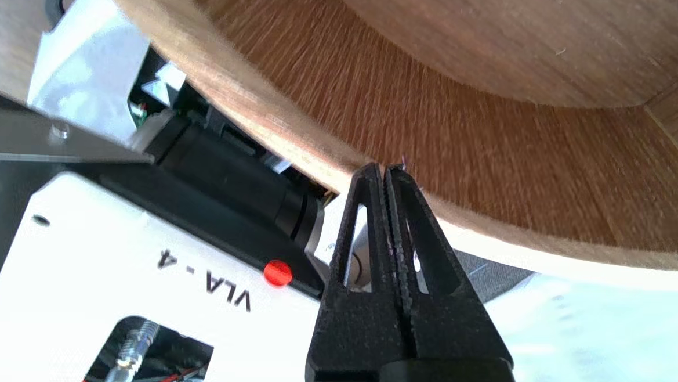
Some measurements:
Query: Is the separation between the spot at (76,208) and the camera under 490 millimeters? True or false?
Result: true
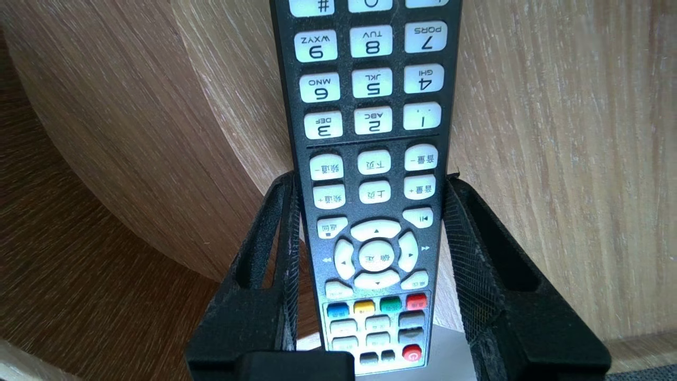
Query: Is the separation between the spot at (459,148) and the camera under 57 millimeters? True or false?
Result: false
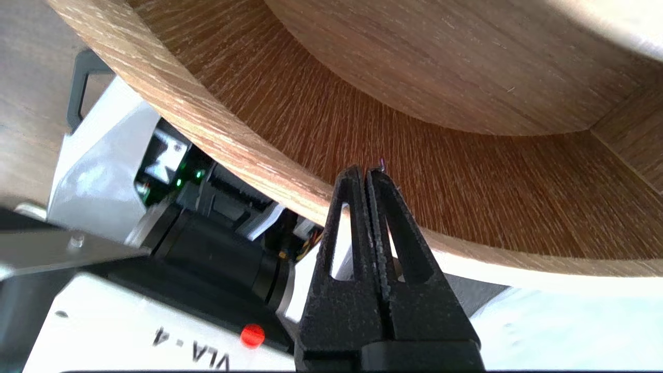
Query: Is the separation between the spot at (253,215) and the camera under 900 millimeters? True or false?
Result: true
